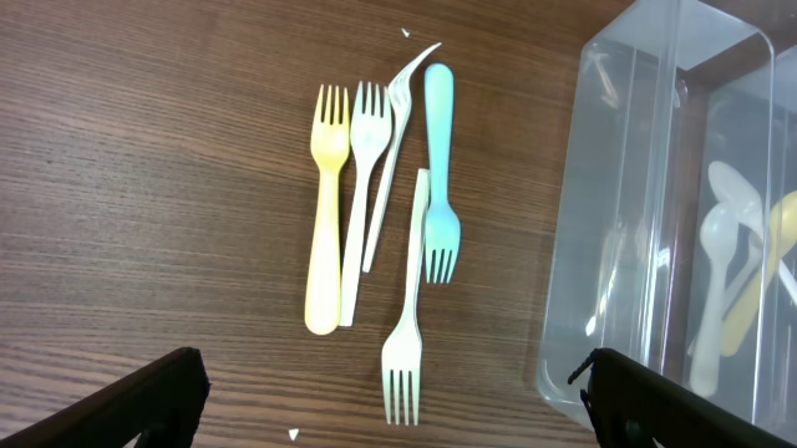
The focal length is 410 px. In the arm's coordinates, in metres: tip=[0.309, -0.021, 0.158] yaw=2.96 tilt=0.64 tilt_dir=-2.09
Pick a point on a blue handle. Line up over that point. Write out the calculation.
Blue handle: at (438, 86)
Where the gripper would land: (333, 312)
Offset right in the picture: about 0.069 m
Offset up in the picture: about 0.160 m
Picture right, in the arm's axes = (cos(yaw), sin(yaw)) = (cos(2.96), sin(2.96)) = (-0.984, 0.181)
Picture up, in the arm's axes = (-sin(yaw), cos(yaw)) = (-0.181, -0.984)
Move = offset right * picture right + offset up * picture up = 0.069 * (-0.984, 0.181) + 0.160 * (-0.181, -0.984) = (-0.097, -0.145) m
New position = tip + move = (0.309, -0.021) + (-0.097, -0.145) = (0.212, -0.166) m
Distance to move = sqrt((-0.097)^2 + (-0.145)^2) = 0.174 m
Lined up before the move (within 0.02 m)? 0.174 >= 0.02, so no
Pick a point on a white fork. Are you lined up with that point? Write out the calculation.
White fork: at (402, 349)
Where the gripper would land: (333, 312)
Offset right in the picture: about 0.045 m
Offset up in the picture: about -0.023 m
Picture right, in the arm's axes = (cos(yaw), sin(yaw)) = (cos(2.96), sin(2.96)) = (-0.984, 0.181)
Picture up, in the arm's axes = (-sin(yaw), cos(yaw)) = (-0.181, -0.984)
Move = offset right * picture right + offset up * picture up = 0.045 * (-0.984, 0.181) + (-0.023) * (-0.181, -0.984) = (-0.040, 0.031) m
New position = tip + move = (0.309, -0.021) + (-0.040, 0.031) = (0.269, 0.010) m
Distance to move = sqrt((-0.040)^2 + 0.031^2) = 0.051 m
Lined up (within 0.02 m)? 0.051 >= 0.02, so no
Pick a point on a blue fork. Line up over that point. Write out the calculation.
Blue fork: at (443, 230)
Where the gripper would land: (333, 312)
Offset right in the picture: about 0.071 m
Offset up in the picture: about 0.055 m
Picture right, in the arm's axes = (cos(yaw), sin(yaw)) = (cos(2.96), sin(2.96)) = (-0.984, 0.181)
Picture up, in the arm's axes = (-sin(yaw), cos(yaw)) = (-0.181, -0.984)
Move = offset right * picture right + offset up * picture up = 0.071 * (-0.984, 0.181) + 0.055 * (-0.181, -0.984) = (-0.080, -0.041) m
New position = tip + move = (0.309, -0.021) + (-0.080, -0.041) = (0.229, -0.062) m
Distance to move = sqrt((-0.080)^2 + (-0.041)^2) = 0.090 m
Lined up before the move (within 0.02 m)? 0.090 >= 0.02, so no
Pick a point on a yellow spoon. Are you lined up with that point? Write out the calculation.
Yellow spoon: at (742, 312)
Where the gripper would land: (333, 312)
Offset right in the picture: about 0.351 m
Offset up in the picture: about -0.004 m
Picture right, in the arm's axes = (cos(yaw), sin(yaw)) = (cos(2.96), sin(2.96)) = (-0.984, 0.181)
Picture up, in the arm's axes = (-sin(yaw), cos(yaw)) = (-0.181, -0.984)
Move = offset right * picture right + offset up * picture up = 0.351 * (-0.984, 0.181) + (-0.004) * (-0.181, -0.984) = (-0.345, 0.067) m
New position = tip + move = (0.309, -0.021) + (-0.345, 0.067) = (-0.036, 0.046) m
Distance to move = sqrt((-0.345)^2 + 0.067^2) = 0.351 m
Lined up (within 0.02 m)? 0.351 >= 0.02, so no
